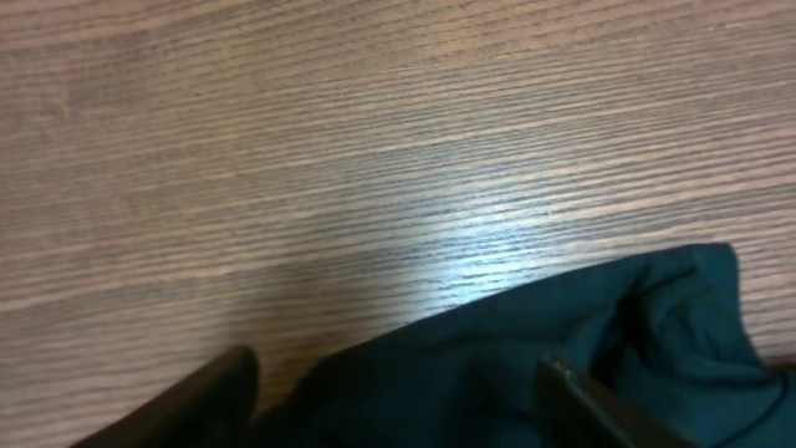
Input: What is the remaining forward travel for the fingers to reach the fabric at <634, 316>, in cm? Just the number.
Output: 5.5
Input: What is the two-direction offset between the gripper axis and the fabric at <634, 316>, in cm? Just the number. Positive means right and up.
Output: (+9.3, -2.9)
